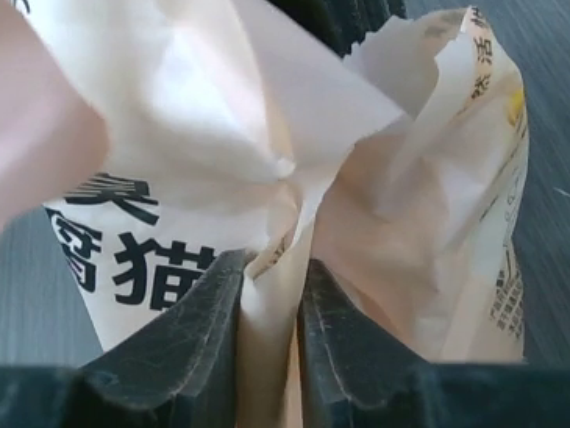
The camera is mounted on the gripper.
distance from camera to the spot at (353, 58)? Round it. Its depth is about 5 inches.
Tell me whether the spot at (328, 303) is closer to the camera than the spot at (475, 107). yes
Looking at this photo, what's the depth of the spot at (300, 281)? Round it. Its depth is about 5 inches.
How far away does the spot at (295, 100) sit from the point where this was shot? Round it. The depth is 4 inches.
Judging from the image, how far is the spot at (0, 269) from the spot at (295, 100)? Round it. It comes to 16 inches.
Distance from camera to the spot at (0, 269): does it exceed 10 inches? yes
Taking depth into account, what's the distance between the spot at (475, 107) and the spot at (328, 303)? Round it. Approximately 3 inches.
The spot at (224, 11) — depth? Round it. Estimated at 4 inches.
